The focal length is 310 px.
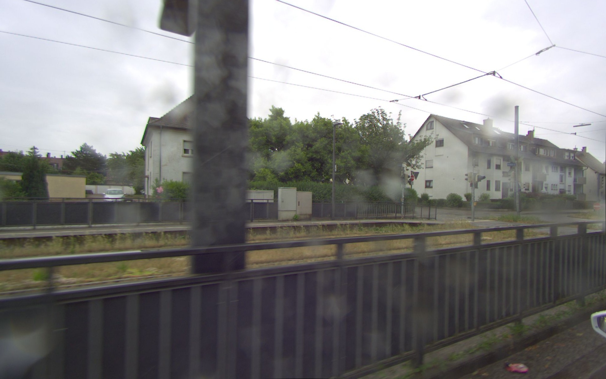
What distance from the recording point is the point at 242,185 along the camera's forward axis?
5.17ft

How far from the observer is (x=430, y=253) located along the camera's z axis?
7741 mm

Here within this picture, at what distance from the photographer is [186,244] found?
8.20 meters

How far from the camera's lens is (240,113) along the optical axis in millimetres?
1634

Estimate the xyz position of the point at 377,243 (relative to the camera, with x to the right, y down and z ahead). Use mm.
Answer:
(2073, 1430, 8916)

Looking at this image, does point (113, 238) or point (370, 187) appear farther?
point (370, 187)

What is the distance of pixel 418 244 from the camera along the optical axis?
8969 mm

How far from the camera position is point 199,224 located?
10200 millimetres

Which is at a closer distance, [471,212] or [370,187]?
[471,212]

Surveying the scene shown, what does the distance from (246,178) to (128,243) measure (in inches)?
324

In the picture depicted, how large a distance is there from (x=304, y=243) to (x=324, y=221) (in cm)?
385

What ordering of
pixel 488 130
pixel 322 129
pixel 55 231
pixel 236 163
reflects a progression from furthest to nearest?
pixel 488 130
pixel 322 129
pixel 55 231
pixel 236 163

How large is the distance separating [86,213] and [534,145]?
5857 cm

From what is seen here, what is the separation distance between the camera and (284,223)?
11.3 meters

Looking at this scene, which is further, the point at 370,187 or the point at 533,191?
the point at 533,191

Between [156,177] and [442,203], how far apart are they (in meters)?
31.8

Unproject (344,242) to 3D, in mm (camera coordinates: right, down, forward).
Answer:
(1123, 1381, 8835)

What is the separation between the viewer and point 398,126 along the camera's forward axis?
93.8 feet

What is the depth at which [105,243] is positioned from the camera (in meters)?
8.20

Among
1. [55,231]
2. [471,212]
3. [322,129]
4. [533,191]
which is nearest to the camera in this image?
[55,231]

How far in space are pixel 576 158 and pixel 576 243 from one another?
6786cm

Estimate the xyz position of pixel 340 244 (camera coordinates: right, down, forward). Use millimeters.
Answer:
(957, 1384, 8461)

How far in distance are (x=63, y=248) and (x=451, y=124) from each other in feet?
146
